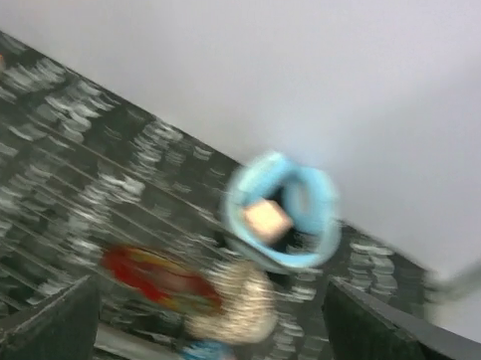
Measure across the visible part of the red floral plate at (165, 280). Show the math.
True size ≈ 14.4 cm
Edges: (111, 247), (219, 314)
Size in the image = √((219 − 111)² + (314 − 247)²) = 127 px
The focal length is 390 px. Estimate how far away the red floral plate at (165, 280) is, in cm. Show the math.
Depth = focal length × true size / size in the image = 390 × 14.4 / 127 = 44.2 cm
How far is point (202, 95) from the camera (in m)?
0.679
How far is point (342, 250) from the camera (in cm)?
71.0
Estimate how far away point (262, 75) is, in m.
0.608
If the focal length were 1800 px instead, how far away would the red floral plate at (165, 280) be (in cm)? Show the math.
Depth = focal length × true size / size in the image = 1800 × 14.4 / 127 = 204.1 cm
